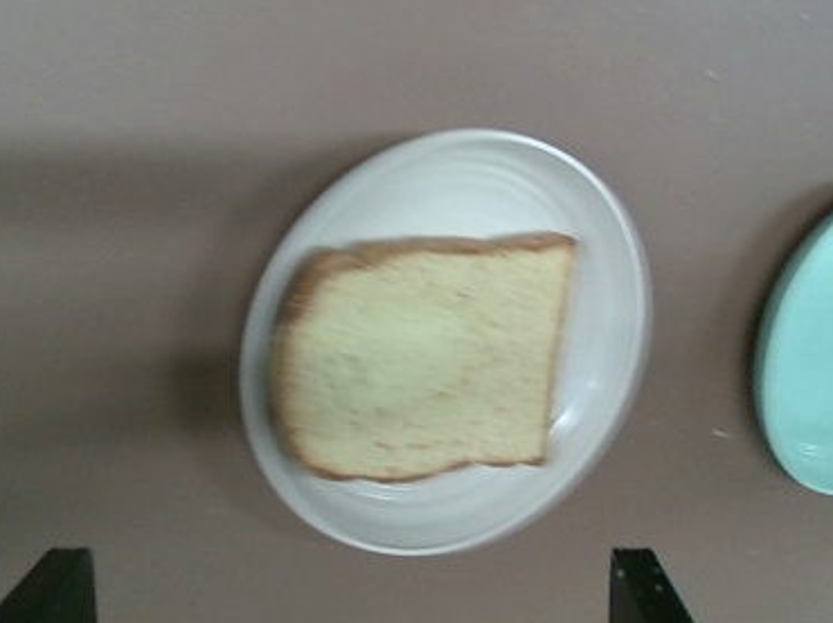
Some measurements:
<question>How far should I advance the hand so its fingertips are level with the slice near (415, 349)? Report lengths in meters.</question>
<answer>~0.225 meters</answer>
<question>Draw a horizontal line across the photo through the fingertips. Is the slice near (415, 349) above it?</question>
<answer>yes</answer>
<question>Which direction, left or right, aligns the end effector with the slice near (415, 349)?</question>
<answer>right</answer>
